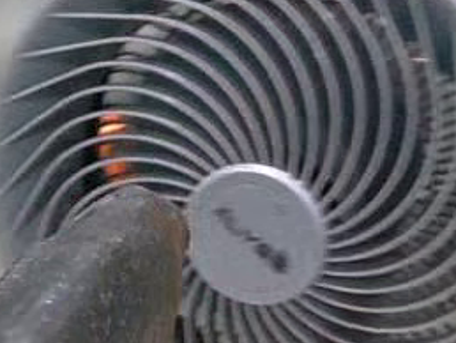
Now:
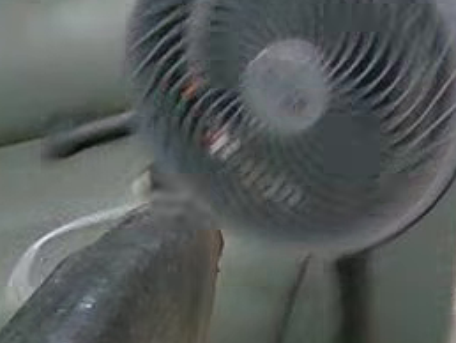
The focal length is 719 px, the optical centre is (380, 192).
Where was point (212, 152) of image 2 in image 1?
hidden
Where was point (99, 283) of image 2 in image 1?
on the gripper
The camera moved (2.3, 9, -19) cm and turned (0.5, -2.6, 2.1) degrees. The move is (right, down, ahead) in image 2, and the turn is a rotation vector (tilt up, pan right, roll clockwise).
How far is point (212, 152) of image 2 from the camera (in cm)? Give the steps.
In image 1: hidden, so can't triangulate
Estimated depth ~ 52.1 cm
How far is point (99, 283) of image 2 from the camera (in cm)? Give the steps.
In image 1: it moves with the camera, so can't triangulate
Estimated depth ~ 7.2 cm
